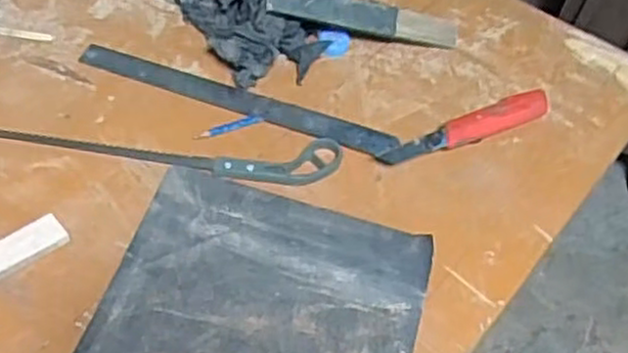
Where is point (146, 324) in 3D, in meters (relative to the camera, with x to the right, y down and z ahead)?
(-0.130, 0.115, 0.572)

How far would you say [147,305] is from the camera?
22.89 inches

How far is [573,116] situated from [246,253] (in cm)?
35.8

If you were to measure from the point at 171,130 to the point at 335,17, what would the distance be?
19.7 cm

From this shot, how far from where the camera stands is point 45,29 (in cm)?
75.5

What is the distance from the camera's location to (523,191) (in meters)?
0.70

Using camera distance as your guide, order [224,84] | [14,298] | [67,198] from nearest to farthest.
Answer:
[14,298], [67,198], [224,84]

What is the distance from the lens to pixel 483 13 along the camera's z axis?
0.83 meters

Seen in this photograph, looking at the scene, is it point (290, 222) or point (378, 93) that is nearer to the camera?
point (290, 222)

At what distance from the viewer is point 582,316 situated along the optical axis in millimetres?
1535

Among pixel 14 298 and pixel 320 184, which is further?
pixel 320 184

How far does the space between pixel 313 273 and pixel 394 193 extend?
11.4 centimetres

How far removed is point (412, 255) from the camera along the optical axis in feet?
2.09

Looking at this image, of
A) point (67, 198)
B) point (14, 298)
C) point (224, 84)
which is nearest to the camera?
point (14, 298)

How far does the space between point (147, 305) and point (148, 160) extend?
0.475ft

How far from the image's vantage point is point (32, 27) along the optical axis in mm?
755

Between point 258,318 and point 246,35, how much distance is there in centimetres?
28.4

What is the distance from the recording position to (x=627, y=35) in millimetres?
1358

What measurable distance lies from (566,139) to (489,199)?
11.2 centimetres

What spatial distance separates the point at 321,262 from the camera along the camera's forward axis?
62.4 centimetres

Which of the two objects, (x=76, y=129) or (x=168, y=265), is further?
(x=76, y=129)

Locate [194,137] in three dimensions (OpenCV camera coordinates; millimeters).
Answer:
(-111, -36, 688)

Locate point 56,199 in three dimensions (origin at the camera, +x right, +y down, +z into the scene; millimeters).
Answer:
(-222, 20, 632)
